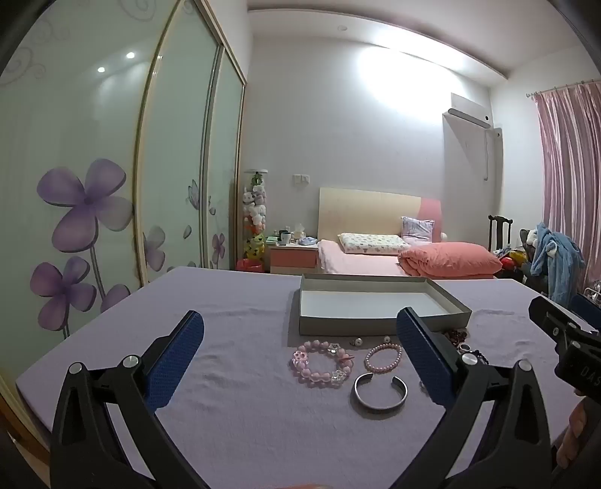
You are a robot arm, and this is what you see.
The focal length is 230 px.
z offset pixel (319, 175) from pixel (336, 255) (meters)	0.40
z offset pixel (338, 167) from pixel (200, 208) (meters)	0.79
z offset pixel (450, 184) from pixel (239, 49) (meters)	0.71
